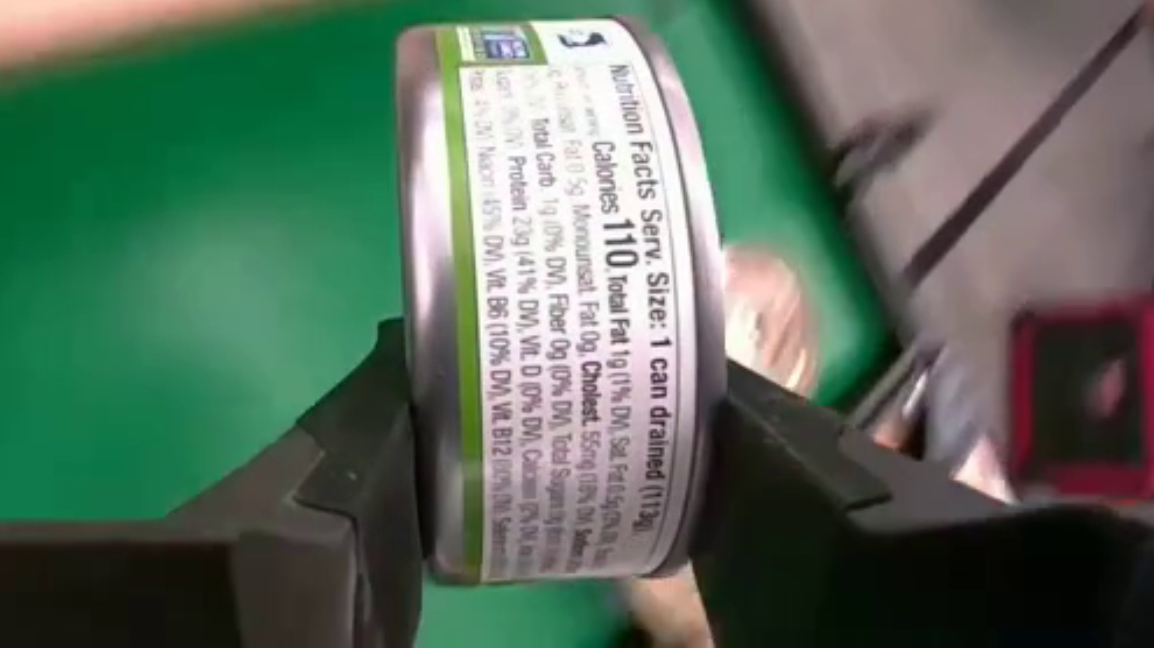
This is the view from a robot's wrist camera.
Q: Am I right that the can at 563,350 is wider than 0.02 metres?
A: yes
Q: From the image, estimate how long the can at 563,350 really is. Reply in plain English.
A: Measured along its longest side, the can at 563,350 is about 6.8 centimetres.
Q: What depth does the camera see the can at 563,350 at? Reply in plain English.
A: Seen from the camera, the can at 563,350 lies at a depth of 7.8 centimetres.
